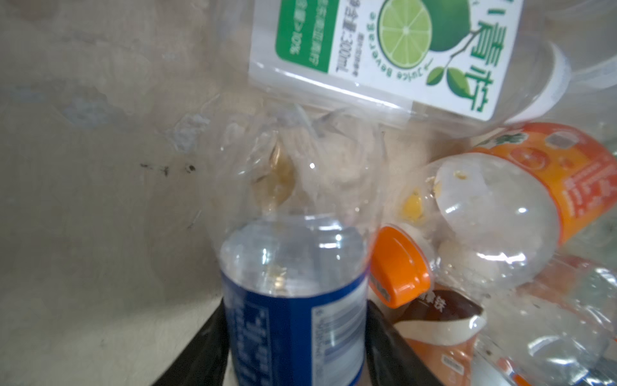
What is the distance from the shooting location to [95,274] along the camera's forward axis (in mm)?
94

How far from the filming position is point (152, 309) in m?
0.103

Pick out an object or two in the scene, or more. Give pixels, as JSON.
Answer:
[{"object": "blue label", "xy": [293, 333]}]

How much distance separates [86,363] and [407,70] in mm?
179

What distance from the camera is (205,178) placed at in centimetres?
10.0

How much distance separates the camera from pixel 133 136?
8.9cm

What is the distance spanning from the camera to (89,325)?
0.096 m

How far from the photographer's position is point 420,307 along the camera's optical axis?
128 mm

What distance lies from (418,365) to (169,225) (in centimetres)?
10.5

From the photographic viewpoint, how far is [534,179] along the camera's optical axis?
0.089m

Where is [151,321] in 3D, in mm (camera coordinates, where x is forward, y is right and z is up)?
(104, -71, -61)

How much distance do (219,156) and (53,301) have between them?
9.0 centimetres

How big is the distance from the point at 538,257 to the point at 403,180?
0.206 feet

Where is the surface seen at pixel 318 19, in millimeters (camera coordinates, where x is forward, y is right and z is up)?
(66, 6, 48)

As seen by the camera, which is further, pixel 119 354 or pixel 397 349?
pixel 119 354

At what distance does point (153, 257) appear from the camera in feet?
0.326

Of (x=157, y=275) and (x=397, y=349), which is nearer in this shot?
(x=397, y=349)
